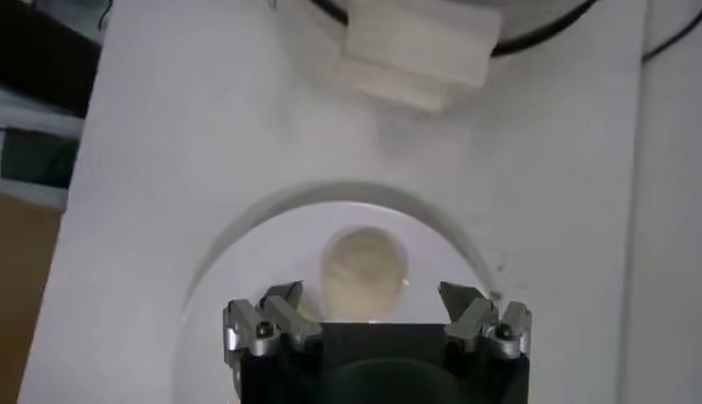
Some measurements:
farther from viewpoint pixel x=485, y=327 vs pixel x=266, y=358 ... Pixel x=485, y=327.
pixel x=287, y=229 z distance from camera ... 0.332 m.
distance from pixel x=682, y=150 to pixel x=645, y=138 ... 0.041 m.
